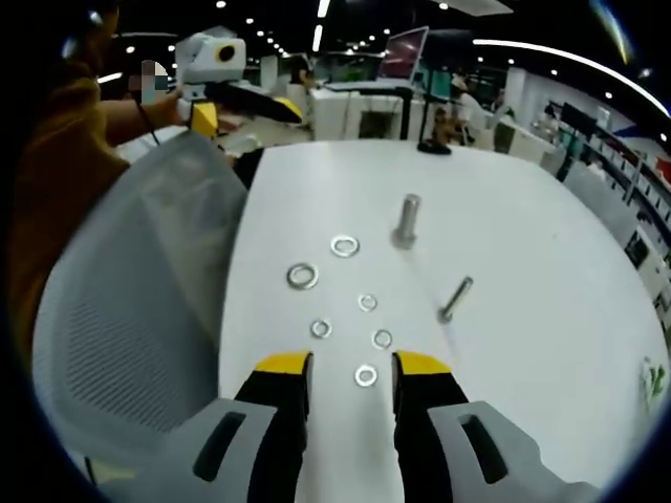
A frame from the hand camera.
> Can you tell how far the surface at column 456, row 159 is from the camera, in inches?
20.8
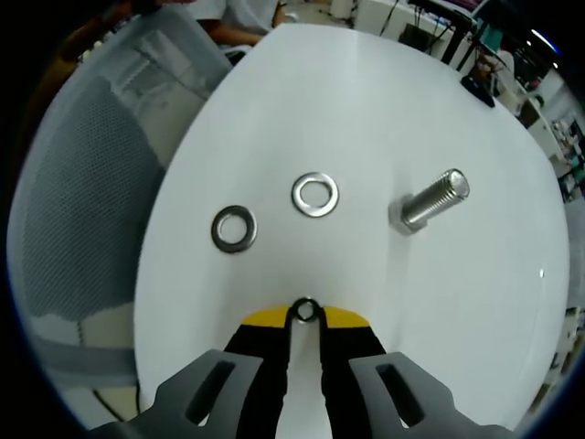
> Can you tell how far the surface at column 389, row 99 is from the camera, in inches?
7.0
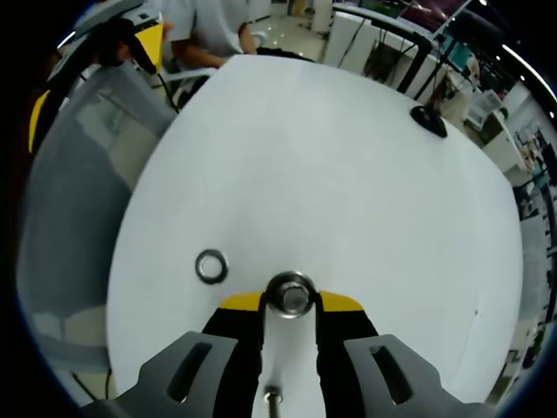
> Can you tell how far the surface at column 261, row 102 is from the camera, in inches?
9.7
